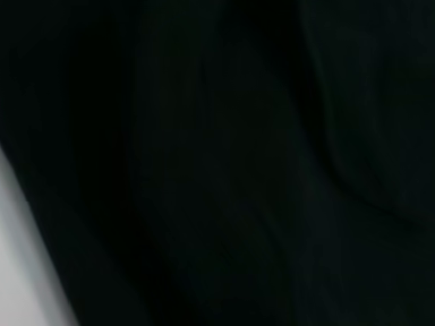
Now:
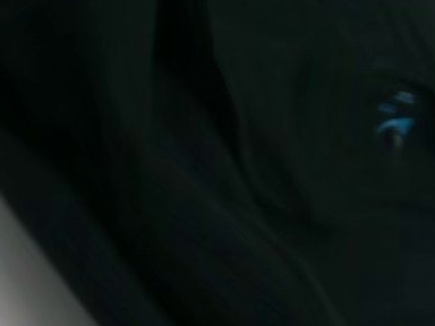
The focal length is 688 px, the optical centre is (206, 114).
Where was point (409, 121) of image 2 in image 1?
out of view
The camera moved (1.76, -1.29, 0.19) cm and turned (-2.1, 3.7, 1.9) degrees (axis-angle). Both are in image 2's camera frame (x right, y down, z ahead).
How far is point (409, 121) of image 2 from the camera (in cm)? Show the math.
In image 1: out of view, so can't triangulate
Depth by eye ≈ 41.1 cm
